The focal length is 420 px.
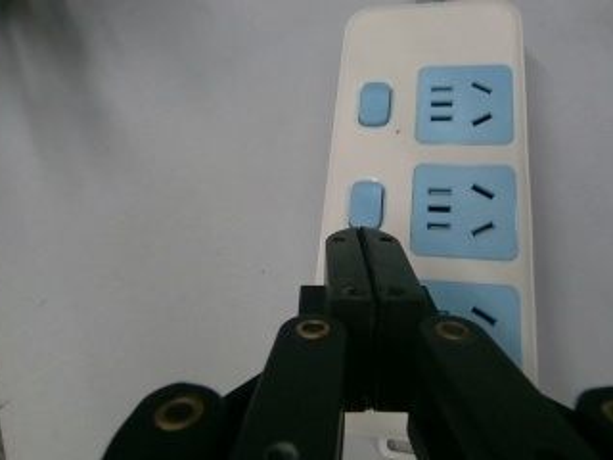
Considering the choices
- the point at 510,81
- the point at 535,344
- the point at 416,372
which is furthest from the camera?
the point at 510,81

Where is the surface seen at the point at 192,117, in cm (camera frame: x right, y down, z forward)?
(-5.8, -5.7, 21.4)

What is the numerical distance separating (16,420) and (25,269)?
2.72 inches

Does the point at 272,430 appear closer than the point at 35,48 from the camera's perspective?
Yes

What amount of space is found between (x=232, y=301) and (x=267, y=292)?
0.016m

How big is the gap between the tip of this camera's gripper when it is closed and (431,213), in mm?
45

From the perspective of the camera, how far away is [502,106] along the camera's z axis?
148mm

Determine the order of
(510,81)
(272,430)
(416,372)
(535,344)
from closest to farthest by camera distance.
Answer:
(272,430) < (416,372) < (535,344) < (510,81)

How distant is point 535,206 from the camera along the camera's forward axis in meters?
0.164

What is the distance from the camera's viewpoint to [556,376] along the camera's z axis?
0.143 meters

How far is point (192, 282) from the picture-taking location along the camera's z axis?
0.606 feet

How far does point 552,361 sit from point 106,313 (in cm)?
18.3

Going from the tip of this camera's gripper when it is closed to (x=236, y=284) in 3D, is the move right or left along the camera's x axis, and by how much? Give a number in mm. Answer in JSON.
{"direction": "left", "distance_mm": 41}

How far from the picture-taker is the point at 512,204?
0.136 metres

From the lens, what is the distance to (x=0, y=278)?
0.681 feet

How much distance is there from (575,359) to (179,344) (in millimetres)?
152

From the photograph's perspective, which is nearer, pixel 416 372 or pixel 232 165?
pixel 416 372

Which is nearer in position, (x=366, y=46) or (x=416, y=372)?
(x=416, y=372)

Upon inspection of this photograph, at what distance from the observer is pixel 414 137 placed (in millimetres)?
152

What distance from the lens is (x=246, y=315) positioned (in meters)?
0.175

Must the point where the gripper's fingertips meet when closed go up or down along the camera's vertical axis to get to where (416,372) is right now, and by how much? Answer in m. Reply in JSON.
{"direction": "down", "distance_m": 0.018}

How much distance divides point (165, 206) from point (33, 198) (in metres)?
0.078

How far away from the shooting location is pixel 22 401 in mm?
184

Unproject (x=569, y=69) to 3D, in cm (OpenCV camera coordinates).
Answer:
(11.5, -7.0, 17.9)

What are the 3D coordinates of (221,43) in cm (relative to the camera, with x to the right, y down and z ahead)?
(-4.6, -10.2, 22.7)

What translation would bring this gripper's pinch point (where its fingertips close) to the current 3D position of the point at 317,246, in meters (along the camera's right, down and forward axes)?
(-0.007, 0.000, 0.065)
